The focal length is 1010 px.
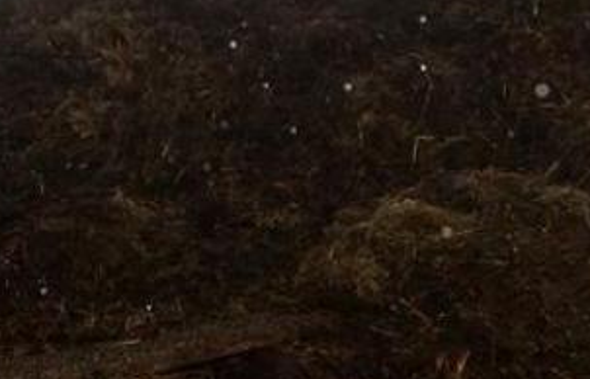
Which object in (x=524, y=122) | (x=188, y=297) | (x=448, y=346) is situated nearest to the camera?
(x=448, y=346)

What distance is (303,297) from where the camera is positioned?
15.3 ft

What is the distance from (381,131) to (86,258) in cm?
200

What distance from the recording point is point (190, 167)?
597 centimetres

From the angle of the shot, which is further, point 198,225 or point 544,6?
point 544,6

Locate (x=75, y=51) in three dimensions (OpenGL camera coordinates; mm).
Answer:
(-1570, 985, -7084)

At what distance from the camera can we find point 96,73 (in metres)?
6.77

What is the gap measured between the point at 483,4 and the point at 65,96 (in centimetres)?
294

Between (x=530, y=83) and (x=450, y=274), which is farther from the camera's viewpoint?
(x=530, y=83)

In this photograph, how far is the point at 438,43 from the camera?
22.6 feet

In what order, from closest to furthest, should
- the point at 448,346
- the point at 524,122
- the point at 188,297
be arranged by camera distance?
the point at 448,346 < the point at 188,297 < the point at 524,122

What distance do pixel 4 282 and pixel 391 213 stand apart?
195 cm

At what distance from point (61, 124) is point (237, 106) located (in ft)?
3.74

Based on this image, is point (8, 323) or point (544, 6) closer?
point (8, 323)

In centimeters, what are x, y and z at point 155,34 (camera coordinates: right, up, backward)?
(-98, 109, -698)

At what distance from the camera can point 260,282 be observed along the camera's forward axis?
4957mm

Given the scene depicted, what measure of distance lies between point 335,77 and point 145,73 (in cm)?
126

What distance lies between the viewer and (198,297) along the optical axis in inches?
190

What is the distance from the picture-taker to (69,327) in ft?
14.9

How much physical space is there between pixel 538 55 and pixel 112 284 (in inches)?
127

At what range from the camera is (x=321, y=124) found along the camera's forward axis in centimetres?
622

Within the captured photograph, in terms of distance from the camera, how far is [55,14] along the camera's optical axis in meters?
7.81

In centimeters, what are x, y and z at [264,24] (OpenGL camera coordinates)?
(-22, 120, -730)
